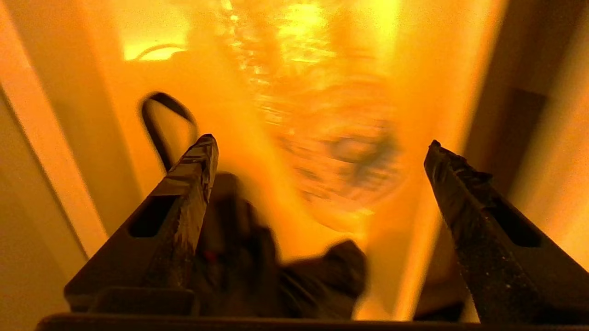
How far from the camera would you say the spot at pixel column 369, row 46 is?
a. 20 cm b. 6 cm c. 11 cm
a

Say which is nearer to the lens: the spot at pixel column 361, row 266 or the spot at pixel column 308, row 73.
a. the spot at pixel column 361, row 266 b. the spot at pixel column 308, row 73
b

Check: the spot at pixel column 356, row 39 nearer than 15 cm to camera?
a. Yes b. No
b

